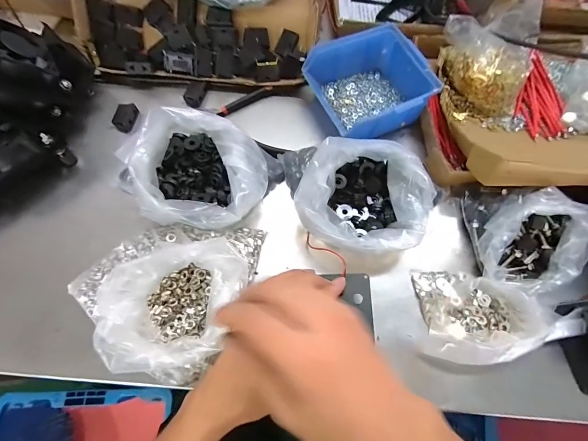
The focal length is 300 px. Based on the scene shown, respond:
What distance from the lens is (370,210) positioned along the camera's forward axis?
36.3 centimetres

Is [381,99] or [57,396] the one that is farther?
[57,396]

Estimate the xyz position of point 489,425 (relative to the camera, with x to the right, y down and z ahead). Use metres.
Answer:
(0.285, 0.300, 0.444)

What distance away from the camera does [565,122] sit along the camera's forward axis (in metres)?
0.40

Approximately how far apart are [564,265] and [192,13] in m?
0.53

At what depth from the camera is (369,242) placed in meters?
0.32

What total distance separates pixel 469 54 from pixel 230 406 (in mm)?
482

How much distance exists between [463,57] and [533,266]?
0.28 metres

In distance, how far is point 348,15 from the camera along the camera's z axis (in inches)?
19.63

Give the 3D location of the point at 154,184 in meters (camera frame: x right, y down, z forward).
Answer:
(-0.151, -0.039, 0.331)

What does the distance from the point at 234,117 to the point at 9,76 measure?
24.2 centimetres

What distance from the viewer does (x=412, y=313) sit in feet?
1.11

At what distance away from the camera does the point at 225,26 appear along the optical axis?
41.0cm

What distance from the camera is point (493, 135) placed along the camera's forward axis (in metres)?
0.41

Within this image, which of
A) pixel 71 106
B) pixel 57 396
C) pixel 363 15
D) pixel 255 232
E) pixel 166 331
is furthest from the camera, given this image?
pixel 57 396

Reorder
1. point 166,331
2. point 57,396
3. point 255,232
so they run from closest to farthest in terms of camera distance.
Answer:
1. point 166,331
2. point 255,232
3. point 57,396

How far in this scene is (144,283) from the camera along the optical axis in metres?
0.27

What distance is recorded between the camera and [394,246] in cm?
31.2

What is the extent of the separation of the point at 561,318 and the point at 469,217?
0.13 meters

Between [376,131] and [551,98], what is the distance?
248 mm

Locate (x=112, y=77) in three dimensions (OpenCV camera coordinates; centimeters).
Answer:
(-26.3, -20.7, 44.1)

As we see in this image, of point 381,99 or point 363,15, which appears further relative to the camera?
point 363,15

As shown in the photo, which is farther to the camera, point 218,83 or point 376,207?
point 218,83
